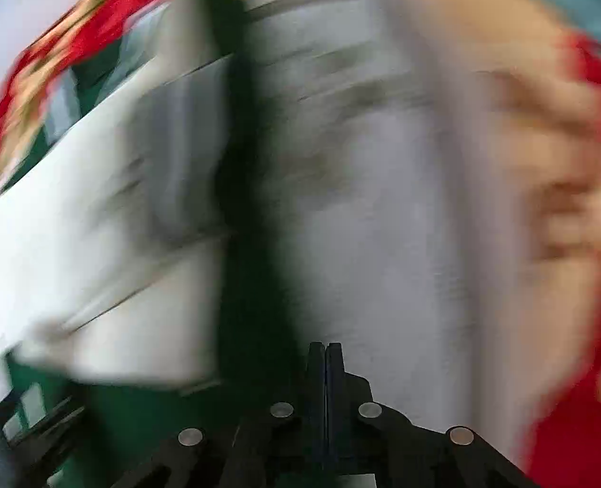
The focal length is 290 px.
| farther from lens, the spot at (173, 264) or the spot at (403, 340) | the spot at (173, 264) |
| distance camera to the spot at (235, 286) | 16.1 cm |
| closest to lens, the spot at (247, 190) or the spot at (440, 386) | the spot at (440, 386) |
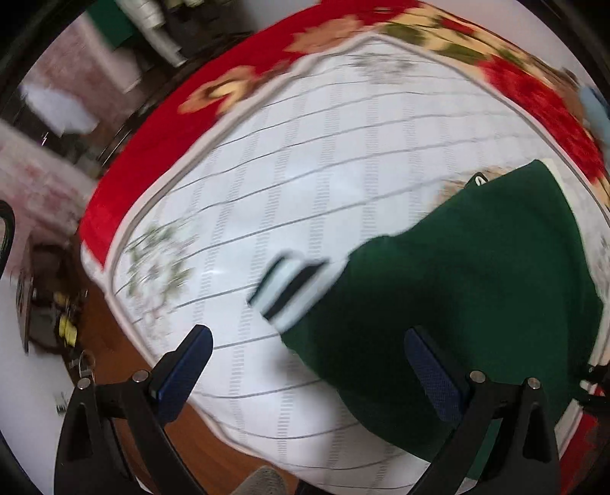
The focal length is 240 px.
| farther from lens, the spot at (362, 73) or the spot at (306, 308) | the spot at (362, 73) |
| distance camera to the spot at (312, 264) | 20.7 cm |
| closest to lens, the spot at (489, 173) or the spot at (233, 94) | the spot at (489, 173) |
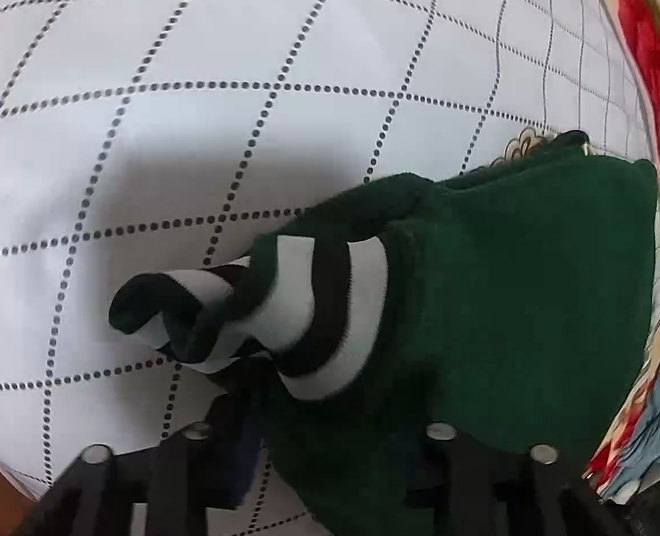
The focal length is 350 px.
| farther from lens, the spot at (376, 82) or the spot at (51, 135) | the spot at (376, 82) |
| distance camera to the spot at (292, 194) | 12.3 cm |
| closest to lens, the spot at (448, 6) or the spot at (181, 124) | the spot at (181, 124) |
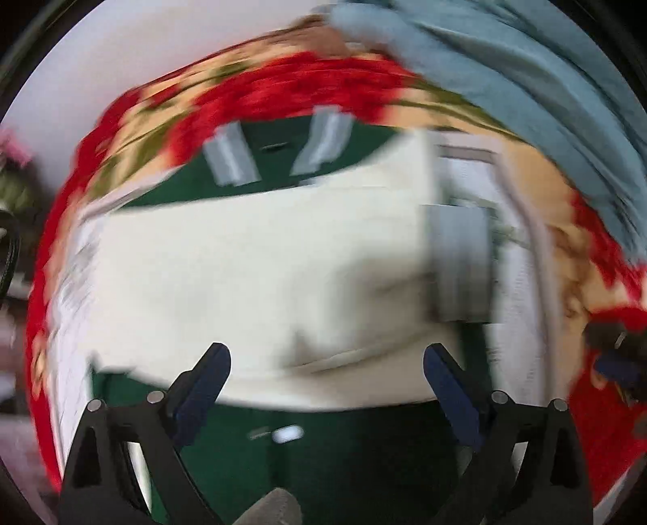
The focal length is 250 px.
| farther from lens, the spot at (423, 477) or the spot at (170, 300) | the spot at (170, 300) |
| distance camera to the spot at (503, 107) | 22.7 cm |
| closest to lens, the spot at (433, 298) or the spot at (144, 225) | the spot at (433, 298) |
